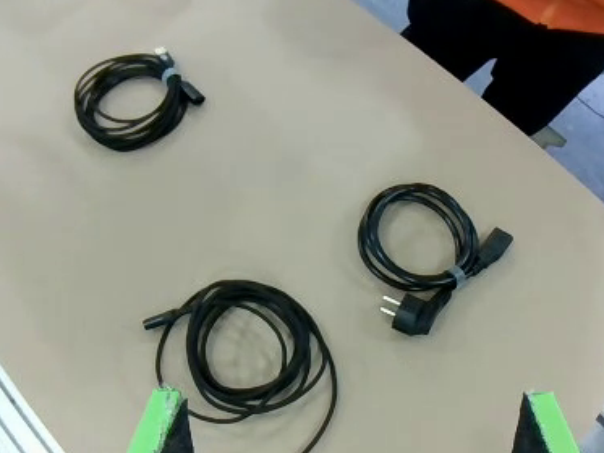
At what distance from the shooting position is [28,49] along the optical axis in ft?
2.25

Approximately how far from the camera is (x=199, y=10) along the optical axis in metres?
0.72

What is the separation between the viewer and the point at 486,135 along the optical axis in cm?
65.4

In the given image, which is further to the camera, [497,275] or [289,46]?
[289,46]

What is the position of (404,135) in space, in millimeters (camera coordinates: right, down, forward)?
(113, -103, 647)

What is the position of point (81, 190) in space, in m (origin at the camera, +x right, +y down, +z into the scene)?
(-0.236, -0.040, 0.603)

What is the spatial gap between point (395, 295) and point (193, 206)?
223mm

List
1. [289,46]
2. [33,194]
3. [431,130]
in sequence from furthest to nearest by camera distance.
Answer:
1. [289,46]
2. [431,130]
3. [33,194]

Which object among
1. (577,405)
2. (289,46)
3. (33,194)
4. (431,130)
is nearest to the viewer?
(577,405)

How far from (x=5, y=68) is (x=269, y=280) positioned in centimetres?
44.5

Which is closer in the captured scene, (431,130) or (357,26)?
(431,130)

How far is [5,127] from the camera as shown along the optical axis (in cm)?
63.4

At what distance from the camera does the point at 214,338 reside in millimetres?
542

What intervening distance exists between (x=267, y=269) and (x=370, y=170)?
155mm

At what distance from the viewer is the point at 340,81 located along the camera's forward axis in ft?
2.21

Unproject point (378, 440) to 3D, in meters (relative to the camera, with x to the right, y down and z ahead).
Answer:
(0.068, 0.194, 0.507)

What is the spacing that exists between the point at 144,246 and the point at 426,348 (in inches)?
11.61

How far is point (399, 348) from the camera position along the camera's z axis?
54.5 centimetres

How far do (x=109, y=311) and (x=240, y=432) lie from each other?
17.2 cm

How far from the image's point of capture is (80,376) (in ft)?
1.71

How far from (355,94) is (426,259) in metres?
0.21

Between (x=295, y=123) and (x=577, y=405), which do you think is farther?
(x=295, y=123)

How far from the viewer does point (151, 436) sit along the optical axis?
11.9cm
